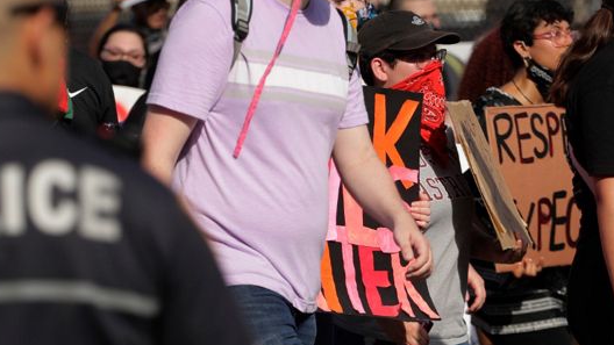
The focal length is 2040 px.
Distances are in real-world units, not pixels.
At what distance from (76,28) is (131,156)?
937 inches

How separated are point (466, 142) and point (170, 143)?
6.37 feet

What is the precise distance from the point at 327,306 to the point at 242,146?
3.71 feet

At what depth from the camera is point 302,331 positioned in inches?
215

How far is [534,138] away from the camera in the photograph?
7480mm

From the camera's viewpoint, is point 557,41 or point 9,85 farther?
point 557,41

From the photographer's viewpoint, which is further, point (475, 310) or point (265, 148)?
point (475, 310)

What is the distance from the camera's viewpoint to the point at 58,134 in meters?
3.09

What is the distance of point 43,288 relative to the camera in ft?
9.69

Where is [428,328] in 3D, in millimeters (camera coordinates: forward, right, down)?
(6699, 398, 510)

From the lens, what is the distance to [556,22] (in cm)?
778

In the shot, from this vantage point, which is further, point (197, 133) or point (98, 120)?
point (98, 120)

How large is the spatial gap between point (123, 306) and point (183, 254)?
0.39 feet

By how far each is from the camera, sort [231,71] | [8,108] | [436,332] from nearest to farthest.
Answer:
1. [8,108]
2. [231,71]
3. [436,332]

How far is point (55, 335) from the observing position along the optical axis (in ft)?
9.74

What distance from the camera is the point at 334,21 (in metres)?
5.56

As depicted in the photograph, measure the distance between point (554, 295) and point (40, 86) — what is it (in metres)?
4.49

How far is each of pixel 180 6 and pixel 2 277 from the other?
2538 mm

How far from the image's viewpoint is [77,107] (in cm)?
673

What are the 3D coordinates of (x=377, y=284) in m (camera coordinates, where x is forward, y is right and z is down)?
(6.37, 0.22, 0.35)

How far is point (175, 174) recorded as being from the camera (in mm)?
5314

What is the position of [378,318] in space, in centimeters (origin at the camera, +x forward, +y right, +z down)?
(669, 23, 48)

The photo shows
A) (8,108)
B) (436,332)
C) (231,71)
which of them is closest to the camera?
(8,108)
